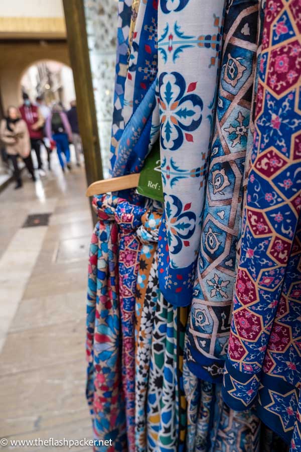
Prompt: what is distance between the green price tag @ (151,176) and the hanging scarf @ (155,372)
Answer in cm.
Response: Best guess: 52.4cm.

